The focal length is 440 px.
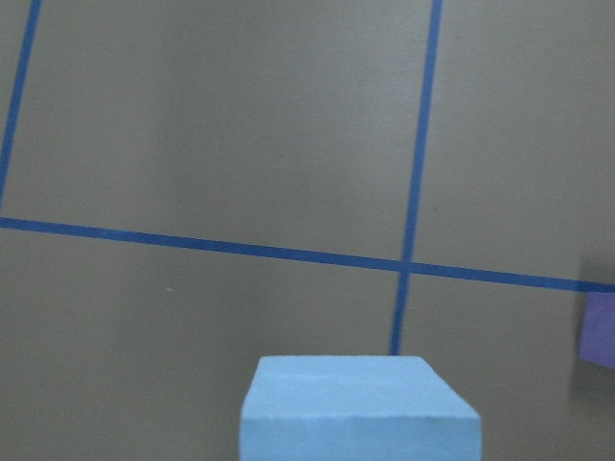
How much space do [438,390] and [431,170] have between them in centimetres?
32.4

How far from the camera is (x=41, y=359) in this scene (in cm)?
40.0

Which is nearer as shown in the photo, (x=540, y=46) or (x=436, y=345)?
(x=436, y=345)

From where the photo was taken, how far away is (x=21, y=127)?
425 millimetres

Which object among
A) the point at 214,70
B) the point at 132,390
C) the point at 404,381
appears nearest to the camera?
the point at 404,381

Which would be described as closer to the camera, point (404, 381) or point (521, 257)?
point (404, 381)

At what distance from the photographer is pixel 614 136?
0.423 m

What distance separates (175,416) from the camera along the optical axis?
39.5cm

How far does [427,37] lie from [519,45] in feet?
0.297

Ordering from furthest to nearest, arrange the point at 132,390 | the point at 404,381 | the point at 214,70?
the point at 214,70 → the point at 132,390 → the point at 404,381

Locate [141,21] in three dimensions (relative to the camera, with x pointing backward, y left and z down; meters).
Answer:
(-0.437, 0.164, -0.205)

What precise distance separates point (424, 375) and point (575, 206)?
35.9 centimetres

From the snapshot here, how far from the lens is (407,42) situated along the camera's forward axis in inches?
17.10

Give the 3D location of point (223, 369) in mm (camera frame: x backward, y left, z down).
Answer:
(-399, 76, 127)

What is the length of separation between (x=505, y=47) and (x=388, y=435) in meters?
0.437

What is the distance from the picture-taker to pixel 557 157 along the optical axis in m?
0.421

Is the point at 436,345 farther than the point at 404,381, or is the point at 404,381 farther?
the point at 436,345

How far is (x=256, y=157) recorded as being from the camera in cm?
42.1

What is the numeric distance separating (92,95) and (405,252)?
1.098 feet

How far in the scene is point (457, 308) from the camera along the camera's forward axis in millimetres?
405

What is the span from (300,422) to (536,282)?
371 millimetres

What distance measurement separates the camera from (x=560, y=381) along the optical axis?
39.7 cm

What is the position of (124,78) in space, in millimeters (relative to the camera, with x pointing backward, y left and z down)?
(-430, 178, -147)
